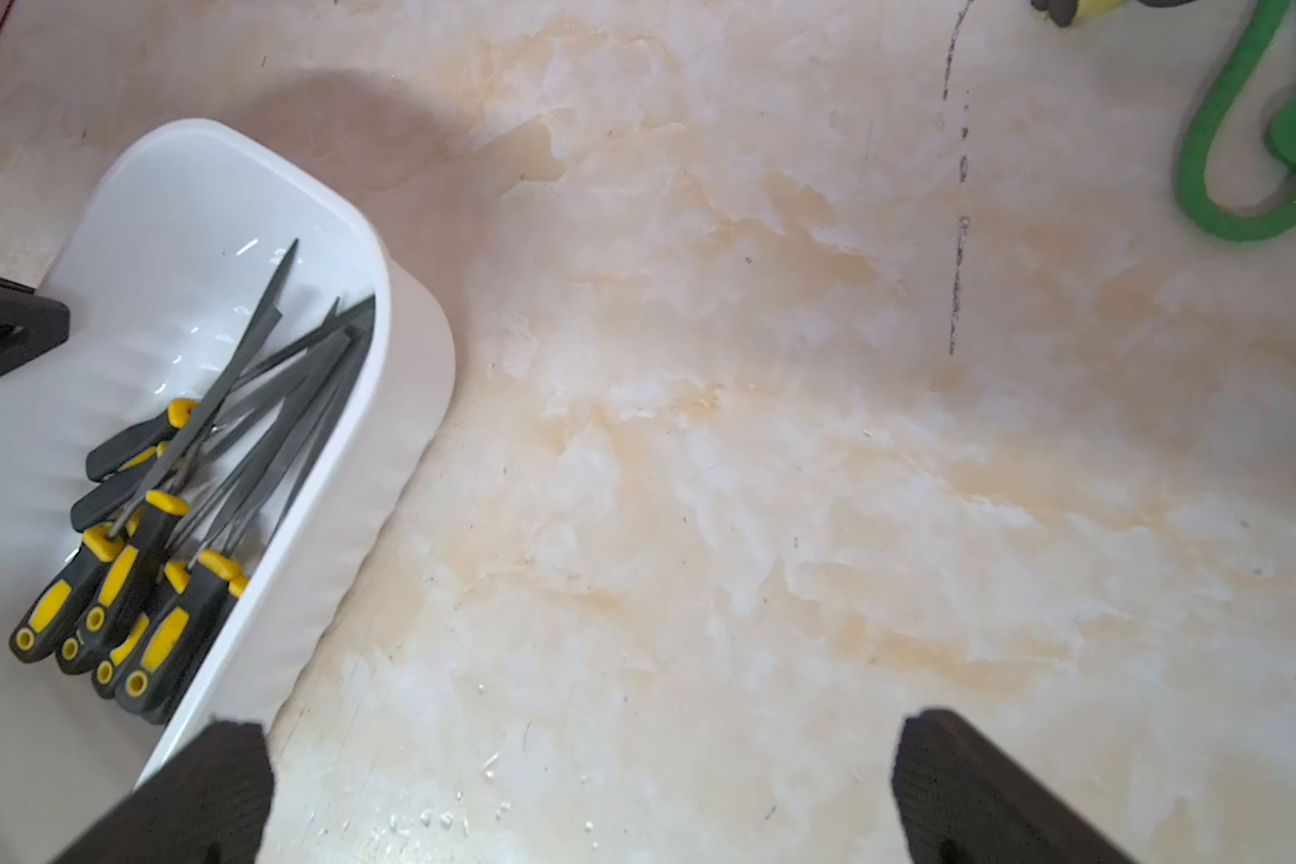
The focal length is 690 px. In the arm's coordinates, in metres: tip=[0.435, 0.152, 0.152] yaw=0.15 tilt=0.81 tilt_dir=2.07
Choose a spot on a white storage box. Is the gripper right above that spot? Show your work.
White storage box: at (15, 754)
Spot straight below the gripper: (722, 676)
Gap right in the image ≈ -0.260 m
Gap up in the image ≈ -0.034 m
Image right, in the arm's axes = (cos(yaw), sin(yaw)) = (cos(0.15), sin(0.15)) = (0.989, 0.149)
Image up, in the arm's axes = (-sin(yaw), cos(yaw)) = (-0.149, 0.989)
Move = gap right * image right + gap up * image up = -0.260 * (0.989, 0.149) + (-0.034) * (-0.149, 0.989) = (-0.252, -0.072) m
Target = tip + move = (0.435, 0.152) + (-0.252, -0.072) = (0.183, 0.080) m
Length of the move = sqrt((-0.252)^2 + (-0.072)^2) = 0.262 m
Lined up (within 0.02 m)? 0.262 >= 0.02, so no
